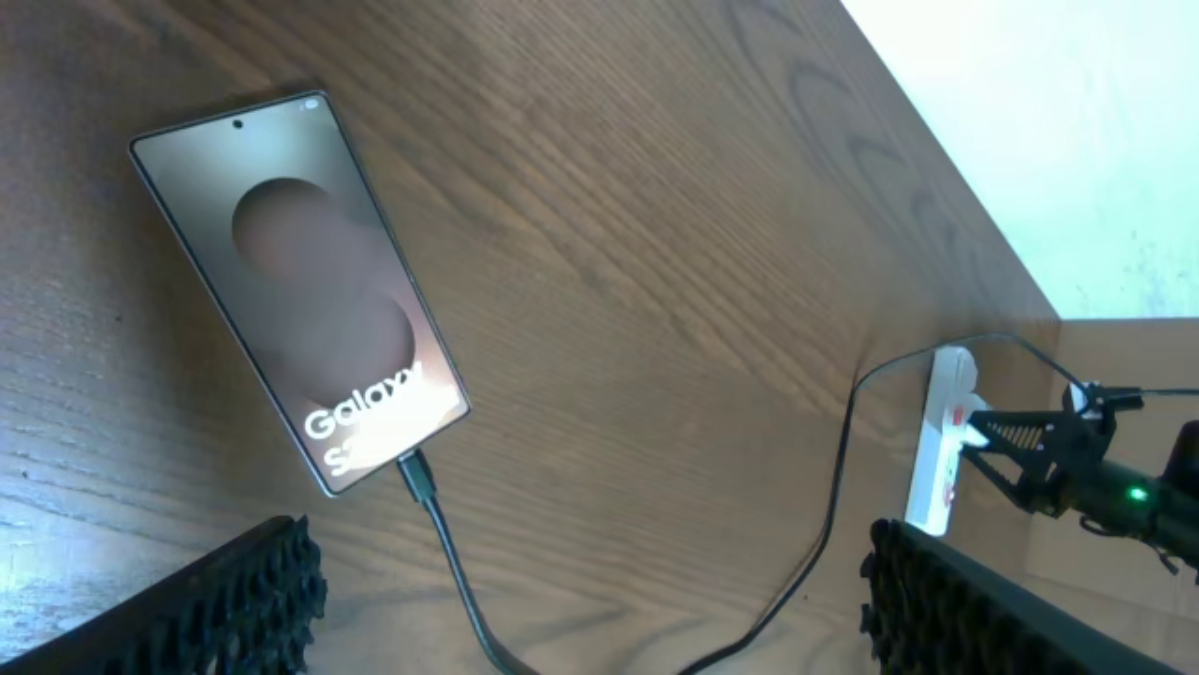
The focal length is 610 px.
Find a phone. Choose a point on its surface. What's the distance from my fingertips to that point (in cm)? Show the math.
Where the fingertips would meet: pixel (599, 554), depth ≈ 9.5 cm
Phone: pixel (251, 171), depth ≈ 24.2 cm
Ahead = object depth - fingertip depth = 24.2 - 9.5 = 14.7 cm
Right of the fingertips ≈ -14.1 cm
Down from the fingertips ≈ -10.1 cm
Distance = √(ahead² + right² + down²) = √(14.7² + (-14.1)² + (-10.1)²) = 22.7 cm
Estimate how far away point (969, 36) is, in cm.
54.0
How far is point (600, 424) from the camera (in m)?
0.375
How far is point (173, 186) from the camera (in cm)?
22.6
